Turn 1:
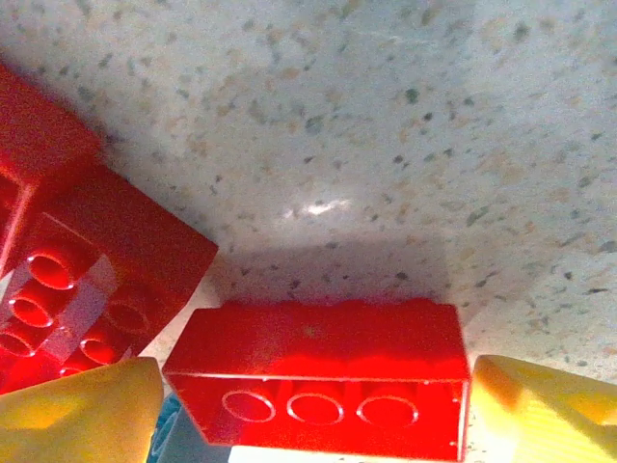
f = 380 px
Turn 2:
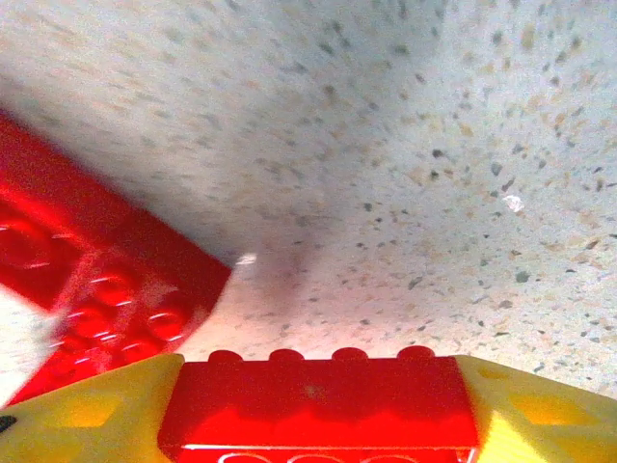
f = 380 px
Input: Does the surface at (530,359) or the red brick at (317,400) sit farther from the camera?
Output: The surface at (530,359)
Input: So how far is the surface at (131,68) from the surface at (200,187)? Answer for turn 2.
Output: 0.032 m
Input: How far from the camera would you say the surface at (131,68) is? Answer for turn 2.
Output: 0.087 m
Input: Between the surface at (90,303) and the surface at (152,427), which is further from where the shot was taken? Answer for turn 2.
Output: The surface at (90,303)
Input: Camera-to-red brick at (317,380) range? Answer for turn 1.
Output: 0.082 m
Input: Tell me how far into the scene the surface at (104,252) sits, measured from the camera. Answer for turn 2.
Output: 0.089 m
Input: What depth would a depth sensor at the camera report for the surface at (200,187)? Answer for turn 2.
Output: 0.101 m
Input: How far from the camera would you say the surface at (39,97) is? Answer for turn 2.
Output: 0.093 m
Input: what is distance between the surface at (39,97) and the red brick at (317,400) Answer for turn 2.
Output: 0.098 m
